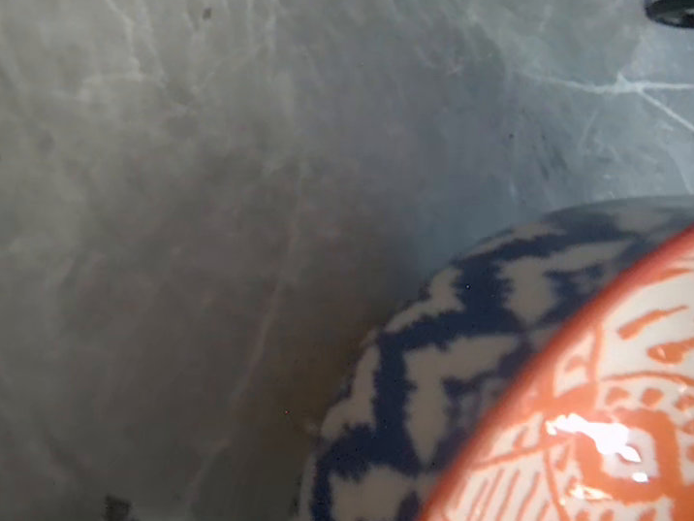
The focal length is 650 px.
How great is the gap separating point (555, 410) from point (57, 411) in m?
0.102

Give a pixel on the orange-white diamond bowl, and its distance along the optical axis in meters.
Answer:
(692, 472), 0.163 meters

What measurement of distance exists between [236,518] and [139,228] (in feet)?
0.180

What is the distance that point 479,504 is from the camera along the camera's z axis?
0.143 m

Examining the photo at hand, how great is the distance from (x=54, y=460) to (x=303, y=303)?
0.049 meters

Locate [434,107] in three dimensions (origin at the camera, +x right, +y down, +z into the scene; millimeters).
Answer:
(17, -30, 136)

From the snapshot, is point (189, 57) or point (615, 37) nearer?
point (189, 57)

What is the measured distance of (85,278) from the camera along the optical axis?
0.092 meters

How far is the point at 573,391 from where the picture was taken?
0.488 ft

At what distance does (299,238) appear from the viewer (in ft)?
0.386

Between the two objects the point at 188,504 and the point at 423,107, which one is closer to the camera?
the point at 188,504

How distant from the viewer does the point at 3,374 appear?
8.7 cm

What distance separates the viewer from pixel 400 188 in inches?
5.24

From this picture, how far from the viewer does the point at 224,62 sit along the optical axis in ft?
0.329

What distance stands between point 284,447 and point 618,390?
0.074 m

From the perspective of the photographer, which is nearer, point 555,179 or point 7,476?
point 7,476

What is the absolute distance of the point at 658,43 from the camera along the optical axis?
0.193 metres

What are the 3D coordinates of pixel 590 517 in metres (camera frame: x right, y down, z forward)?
(0.051, 0.052, 0.161)
